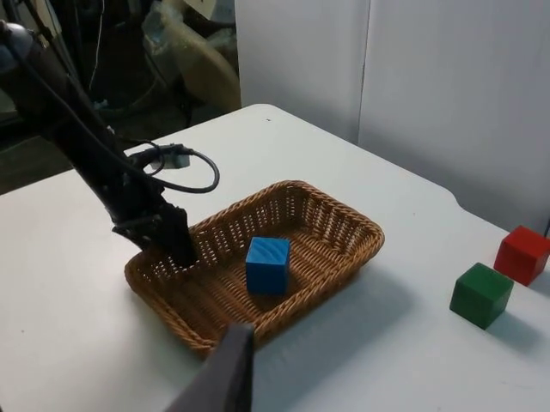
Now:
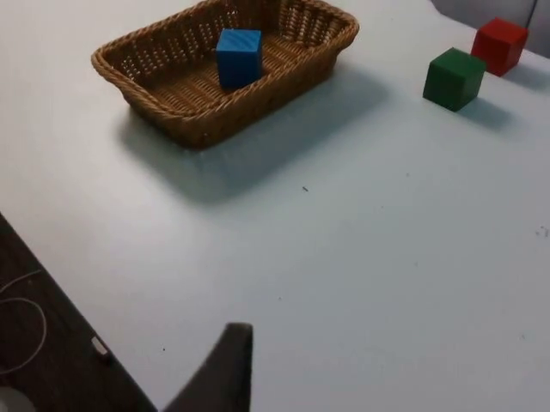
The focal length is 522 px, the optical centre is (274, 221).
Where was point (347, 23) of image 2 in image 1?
[373, 233]
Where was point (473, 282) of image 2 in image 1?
out of view
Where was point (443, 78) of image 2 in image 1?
[470, 297]
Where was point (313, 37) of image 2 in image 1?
[338, 238]
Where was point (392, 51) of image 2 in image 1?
[416, 250]
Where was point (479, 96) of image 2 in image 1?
[507, 310]
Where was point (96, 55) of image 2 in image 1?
[130, 266]
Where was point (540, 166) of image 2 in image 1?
out of view
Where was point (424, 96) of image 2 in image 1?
[451, 309]
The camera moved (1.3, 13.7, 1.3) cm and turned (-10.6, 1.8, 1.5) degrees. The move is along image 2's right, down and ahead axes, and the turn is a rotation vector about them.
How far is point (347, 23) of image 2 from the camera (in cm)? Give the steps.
Same point in image 1: (373, 233)
Lens distortion: small
Without the rotation = (373, 233) rotated by (10.6, -1.8, -1.5) degrees = (356, 133)
Disparity in y = 133 − 23 = 110 px
Pixels from centre = 133 − 221 = -88 px
Depth = (focal length × move down − pixels from centre × move ahead) ÷ disparity = (522 × 13.7 − (-88) × 1.3) ÷ 110 = (7151.4 − (-114.4)) ÷ 110 = 7265.8 ÷ 110 = 66.1 cm
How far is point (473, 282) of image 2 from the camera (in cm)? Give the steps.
Same point in image 1: out of view, so can't triangulate
Depth ≈ 47.1 cm
